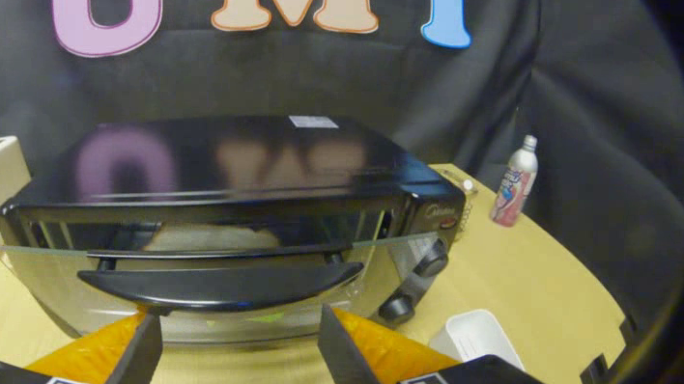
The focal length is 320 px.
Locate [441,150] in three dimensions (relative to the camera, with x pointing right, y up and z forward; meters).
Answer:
(0.300, 0.132, 0.896)

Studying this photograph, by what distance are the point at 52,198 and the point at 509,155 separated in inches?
48.60

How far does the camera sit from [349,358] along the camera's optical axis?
106mm

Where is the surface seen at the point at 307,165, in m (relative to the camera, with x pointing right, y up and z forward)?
(-0.026, 0.023, 0.239)

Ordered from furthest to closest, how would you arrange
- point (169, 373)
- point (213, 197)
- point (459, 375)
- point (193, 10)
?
point (193, 10) → point (169, 373) → point (213, 197) → point (459, 375)

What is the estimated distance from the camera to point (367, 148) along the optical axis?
300 millimetres

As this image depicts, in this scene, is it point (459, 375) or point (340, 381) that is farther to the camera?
point (340, 381)

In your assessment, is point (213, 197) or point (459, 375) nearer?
point (459, 375)

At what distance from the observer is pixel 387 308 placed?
0.27 metres

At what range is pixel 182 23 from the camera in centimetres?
49.5

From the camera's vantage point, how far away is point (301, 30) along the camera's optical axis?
1.949 feet

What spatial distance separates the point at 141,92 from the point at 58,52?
23.8 cm

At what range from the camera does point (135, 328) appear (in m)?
0.10

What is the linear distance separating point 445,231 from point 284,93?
1.789 feet

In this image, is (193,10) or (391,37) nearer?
(193,10)

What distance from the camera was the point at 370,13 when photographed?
62.0cm

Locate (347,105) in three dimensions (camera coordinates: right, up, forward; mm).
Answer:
(21, 232, 730)

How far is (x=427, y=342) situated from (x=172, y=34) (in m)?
0.74

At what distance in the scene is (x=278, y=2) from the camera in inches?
21.31

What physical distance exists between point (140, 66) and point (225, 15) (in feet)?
0.72

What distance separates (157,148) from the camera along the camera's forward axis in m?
0.24

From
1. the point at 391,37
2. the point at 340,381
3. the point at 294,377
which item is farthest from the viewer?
the point at 391,37

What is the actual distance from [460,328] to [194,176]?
317 millimetres
